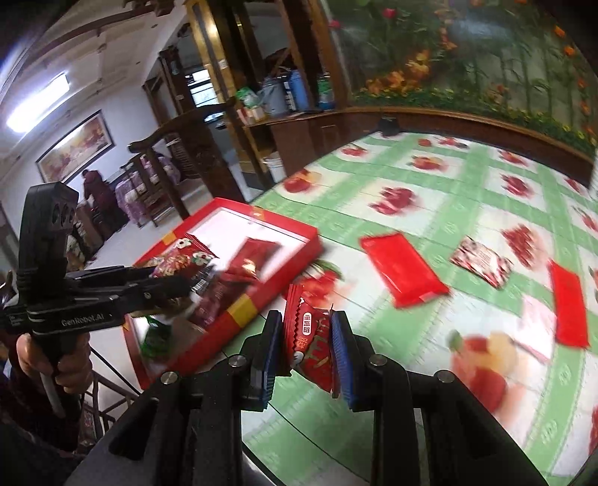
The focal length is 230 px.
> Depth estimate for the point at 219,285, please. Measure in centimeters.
25.5 cm.
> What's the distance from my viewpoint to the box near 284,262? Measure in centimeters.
23.8 cm.
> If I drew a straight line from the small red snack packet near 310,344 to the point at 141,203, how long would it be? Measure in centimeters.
325.3 cm.
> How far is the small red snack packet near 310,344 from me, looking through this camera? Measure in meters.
0.103 m.
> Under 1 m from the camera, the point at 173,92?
No.
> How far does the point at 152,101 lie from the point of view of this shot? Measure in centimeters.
302.4 cm.
